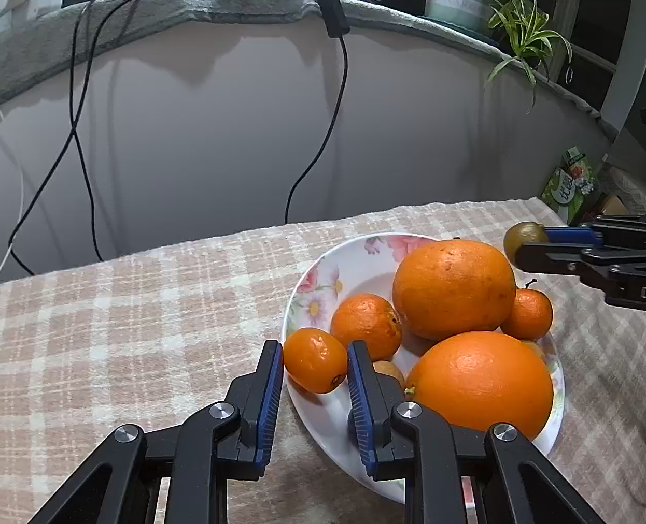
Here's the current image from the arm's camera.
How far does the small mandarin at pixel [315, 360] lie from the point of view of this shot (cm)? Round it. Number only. 11
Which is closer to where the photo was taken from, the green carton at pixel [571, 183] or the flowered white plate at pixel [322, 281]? flowered white plate
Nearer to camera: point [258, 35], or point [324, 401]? point [324, 401]
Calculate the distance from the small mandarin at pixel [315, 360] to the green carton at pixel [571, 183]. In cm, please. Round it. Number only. 84
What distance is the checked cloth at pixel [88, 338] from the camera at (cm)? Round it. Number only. 15
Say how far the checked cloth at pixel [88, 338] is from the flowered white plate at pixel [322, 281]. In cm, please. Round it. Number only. 15
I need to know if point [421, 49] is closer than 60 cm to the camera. yes
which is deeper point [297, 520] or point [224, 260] point [224, 260]
